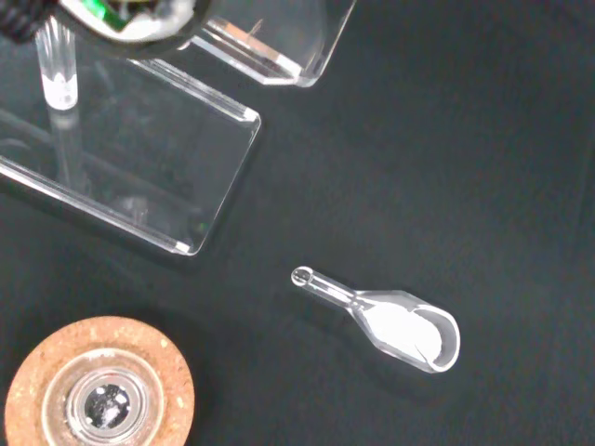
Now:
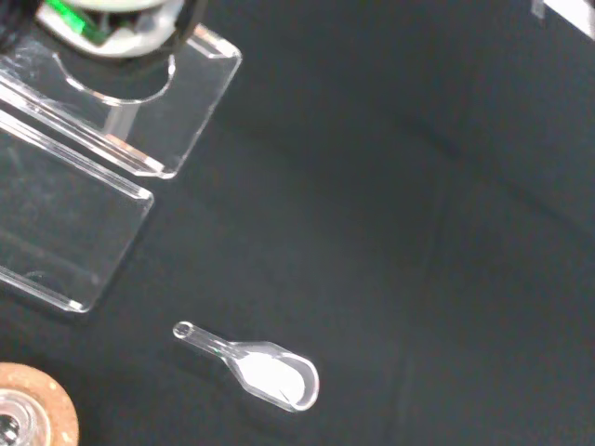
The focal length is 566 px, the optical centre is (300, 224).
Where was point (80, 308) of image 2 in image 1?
[188, 251]
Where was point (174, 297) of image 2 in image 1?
[290, 237]
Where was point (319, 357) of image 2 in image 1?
[458, 307]
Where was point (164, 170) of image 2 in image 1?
[302, 74]
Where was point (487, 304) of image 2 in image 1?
out of view
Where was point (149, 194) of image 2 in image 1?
[256, 116]
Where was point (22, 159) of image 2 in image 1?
[112, 76]
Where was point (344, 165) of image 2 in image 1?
[485, 73]
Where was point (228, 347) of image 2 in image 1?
[354, 297]
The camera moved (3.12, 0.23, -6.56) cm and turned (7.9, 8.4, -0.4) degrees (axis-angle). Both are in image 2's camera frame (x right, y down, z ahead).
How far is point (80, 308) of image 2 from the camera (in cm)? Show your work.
In image 1: (188, 251)
Lens distortion: small
With the camera's turn undone = (188, 251) rotated by (-7.9, -8.4, 0.4) degrees = (95, 332)
Parallax in y = 332 - 308 = 24 px
Pixels from centre = 332 - 224 = 108 px
Depth = (focal length * move down - pixels from centre * move ahead) / parallax = (566 * 0.23 - 108 * (-6.56)) / 24 = (130.18 - (-708.48)) / 24 = 838.66 / 24 = 34.9 cm
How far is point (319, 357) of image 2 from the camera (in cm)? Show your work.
In image 1: (458, 307)
Lens distortion: small
With the camera's turn undone = (458, 307) rotated by (-7.9, -8.4, 0.4) degrees = (374, 386)
Parallax in x = 374 - 319 = 55 px
Pixels from centre = 374 - 300 = 74 px
Depth = (focal length * move right - pixels from centre * move ahead) / parallax = (566 * 3.12 - 74 * (-6.56)) / 55 = (1765.92 - (-485.44)) / 55 = 2251.36 / 55 = 40.9 cm
